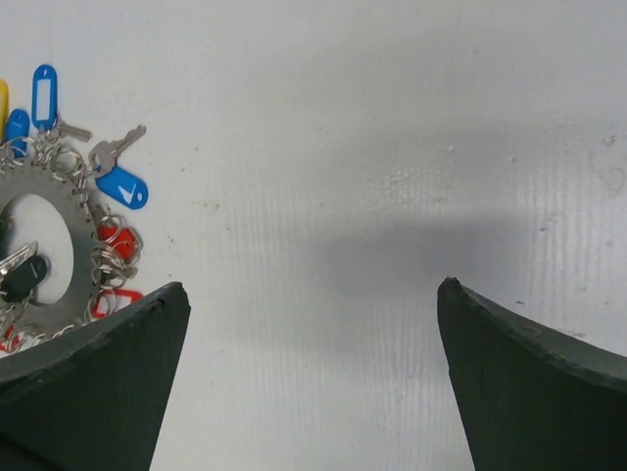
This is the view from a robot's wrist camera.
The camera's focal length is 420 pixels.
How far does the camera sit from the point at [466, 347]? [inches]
4.7 inches
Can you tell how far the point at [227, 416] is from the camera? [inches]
10.8 inches
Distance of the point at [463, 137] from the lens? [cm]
20.8 centimetres
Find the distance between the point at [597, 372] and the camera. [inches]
2.8 inches
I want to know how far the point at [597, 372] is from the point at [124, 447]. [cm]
10.1 centimetres
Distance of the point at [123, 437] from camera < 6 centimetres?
no
